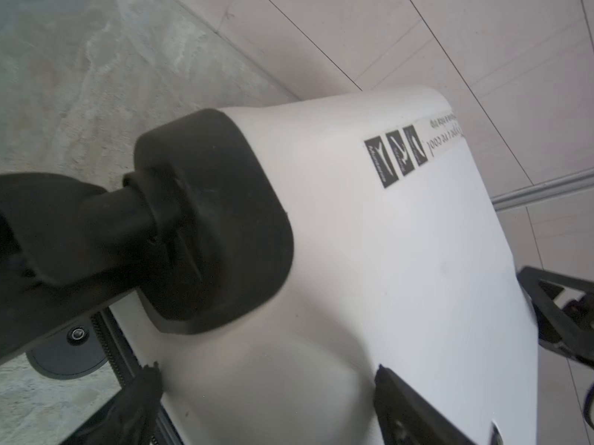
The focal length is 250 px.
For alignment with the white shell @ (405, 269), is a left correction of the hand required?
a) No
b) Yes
a
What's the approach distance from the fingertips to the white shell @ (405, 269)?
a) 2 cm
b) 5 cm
b
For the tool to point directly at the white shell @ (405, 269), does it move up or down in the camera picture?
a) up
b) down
a
